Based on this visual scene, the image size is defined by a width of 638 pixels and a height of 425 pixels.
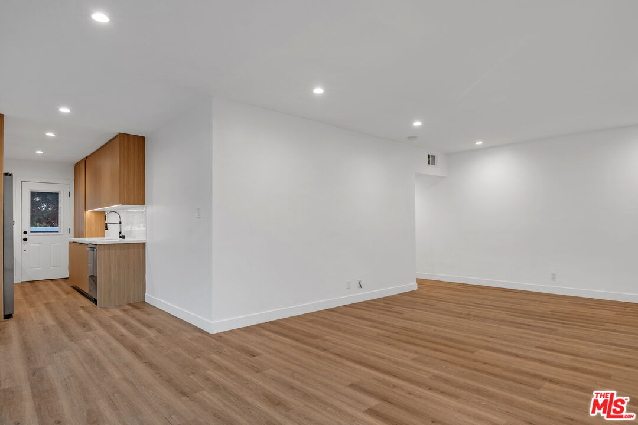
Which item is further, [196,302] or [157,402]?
[196,302]

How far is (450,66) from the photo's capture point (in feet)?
10.7

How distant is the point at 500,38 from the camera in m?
2.76

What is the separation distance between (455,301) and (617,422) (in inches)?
132

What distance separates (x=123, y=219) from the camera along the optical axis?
6621mm

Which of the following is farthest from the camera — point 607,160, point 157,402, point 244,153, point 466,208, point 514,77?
point 466,208

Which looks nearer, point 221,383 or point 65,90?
point 221,383

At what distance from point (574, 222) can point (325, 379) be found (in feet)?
17.4

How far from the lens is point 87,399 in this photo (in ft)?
7.81

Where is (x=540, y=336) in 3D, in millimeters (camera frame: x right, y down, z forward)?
(2269, 1272, 3654)

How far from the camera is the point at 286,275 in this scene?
176 inches

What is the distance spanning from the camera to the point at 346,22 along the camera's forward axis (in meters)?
2.52

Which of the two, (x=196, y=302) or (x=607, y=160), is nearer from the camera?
(x=196, y=302)

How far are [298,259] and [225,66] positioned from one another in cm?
245

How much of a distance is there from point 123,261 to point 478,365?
484 centimetres

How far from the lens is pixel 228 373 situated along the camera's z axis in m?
2.78

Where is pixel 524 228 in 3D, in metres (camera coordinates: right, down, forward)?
(3.64, 0.29, 6.32)

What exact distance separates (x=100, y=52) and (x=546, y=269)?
6860 millimetres

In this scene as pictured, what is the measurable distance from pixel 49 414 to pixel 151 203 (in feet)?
11.6

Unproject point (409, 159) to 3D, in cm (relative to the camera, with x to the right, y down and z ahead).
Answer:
(164, -96, 647)

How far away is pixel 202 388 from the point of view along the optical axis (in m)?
2.53

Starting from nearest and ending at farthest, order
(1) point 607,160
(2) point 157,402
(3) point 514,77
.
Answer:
(2) point 157,402, (3) point 514,77, (1) point 607,160

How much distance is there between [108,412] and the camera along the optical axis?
2.21 metres
